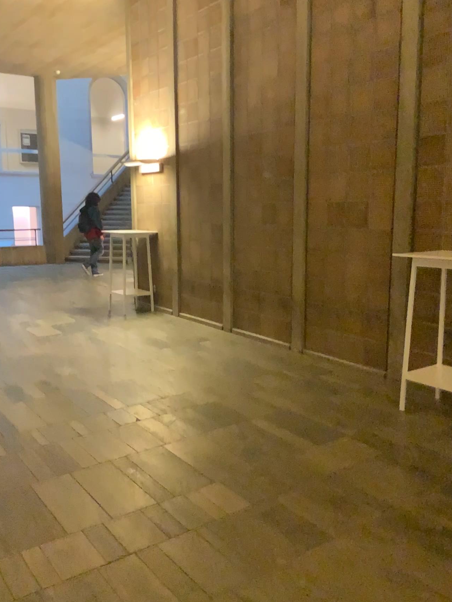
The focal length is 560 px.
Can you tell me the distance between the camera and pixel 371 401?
14.3ft

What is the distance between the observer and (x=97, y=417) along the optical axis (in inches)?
159

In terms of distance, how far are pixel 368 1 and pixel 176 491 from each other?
422cm

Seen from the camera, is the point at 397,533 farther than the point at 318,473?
No

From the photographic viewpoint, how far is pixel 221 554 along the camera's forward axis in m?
2.49

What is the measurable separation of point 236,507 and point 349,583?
73 cm

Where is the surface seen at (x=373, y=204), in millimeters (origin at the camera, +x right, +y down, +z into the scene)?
(1294, -847, 4865)

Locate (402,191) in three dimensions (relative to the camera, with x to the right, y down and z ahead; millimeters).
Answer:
(1462, -909, 4593)

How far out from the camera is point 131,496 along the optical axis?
9.73 feet

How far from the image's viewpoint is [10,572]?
2.35 m

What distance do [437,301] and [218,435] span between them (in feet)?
6.59

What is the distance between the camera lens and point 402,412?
13.5ft

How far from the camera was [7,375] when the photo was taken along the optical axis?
16.2ft

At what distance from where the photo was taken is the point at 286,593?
2.24 metres

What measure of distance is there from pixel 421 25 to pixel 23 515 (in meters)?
4.37

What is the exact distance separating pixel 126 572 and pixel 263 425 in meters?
1.72

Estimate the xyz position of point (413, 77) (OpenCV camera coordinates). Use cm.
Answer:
(150, -179, 442)

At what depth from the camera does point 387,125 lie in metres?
4.67

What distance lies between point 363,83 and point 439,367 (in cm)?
252
